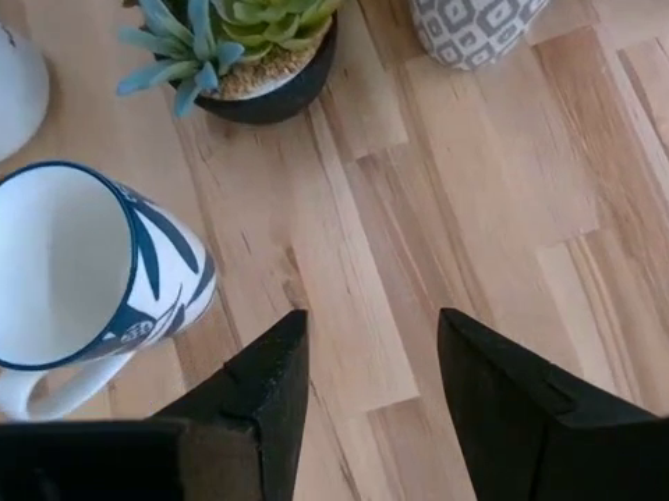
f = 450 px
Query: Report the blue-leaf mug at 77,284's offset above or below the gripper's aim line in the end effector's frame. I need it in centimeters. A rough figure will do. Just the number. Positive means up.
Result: -4
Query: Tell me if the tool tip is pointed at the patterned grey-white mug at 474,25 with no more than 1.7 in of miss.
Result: No.
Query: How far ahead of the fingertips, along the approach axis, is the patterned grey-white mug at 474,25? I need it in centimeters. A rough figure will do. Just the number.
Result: 15
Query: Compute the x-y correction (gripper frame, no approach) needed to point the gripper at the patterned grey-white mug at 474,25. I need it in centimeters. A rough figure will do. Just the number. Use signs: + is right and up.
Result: [6, 8]
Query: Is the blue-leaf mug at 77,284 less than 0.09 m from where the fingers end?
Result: No.
